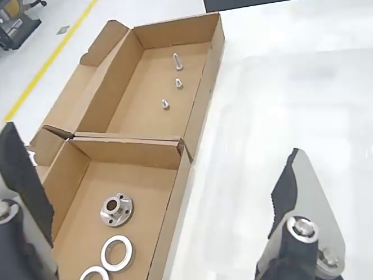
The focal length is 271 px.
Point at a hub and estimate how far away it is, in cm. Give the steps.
Location: (118, 209)
Edges: (109, 226), (124, 195)
Apparent span = √((124 - 109)² + (226 - 195)²) = 34 px
Real span ≈ 5.3 cm
Distance = focal length × real span / apparent span = 271 × 5.3 / 34 = 42.2 cm
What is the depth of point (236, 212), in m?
0.37
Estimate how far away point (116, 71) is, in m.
0.60
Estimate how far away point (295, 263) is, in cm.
7.2
